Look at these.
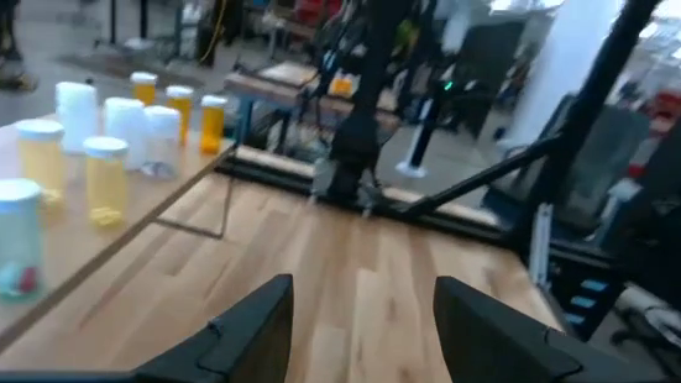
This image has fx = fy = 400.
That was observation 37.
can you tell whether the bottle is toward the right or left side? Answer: Left.
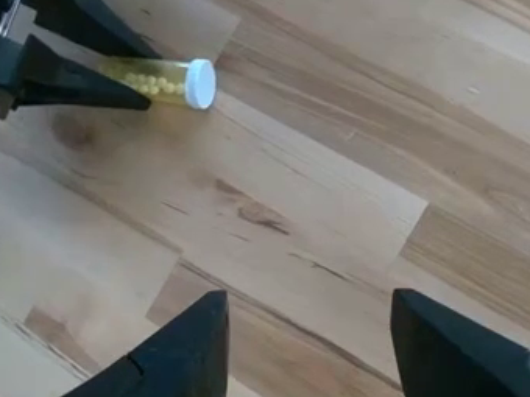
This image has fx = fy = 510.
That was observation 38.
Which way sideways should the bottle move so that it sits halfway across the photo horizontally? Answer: Right.
